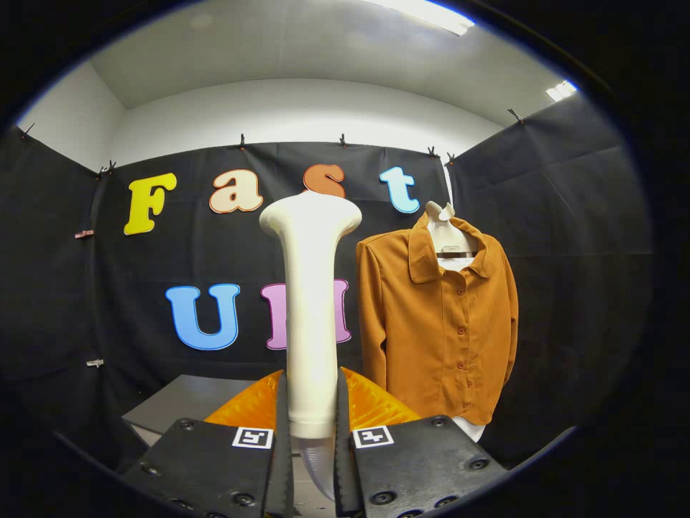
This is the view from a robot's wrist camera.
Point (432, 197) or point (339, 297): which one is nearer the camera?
point (339, 297)
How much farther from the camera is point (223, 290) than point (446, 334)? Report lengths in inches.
approx. 15.6 in
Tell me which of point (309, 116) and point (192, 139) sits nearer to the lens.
point (192, 139)
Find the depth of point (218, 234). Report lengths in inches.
approx. 34.3 in
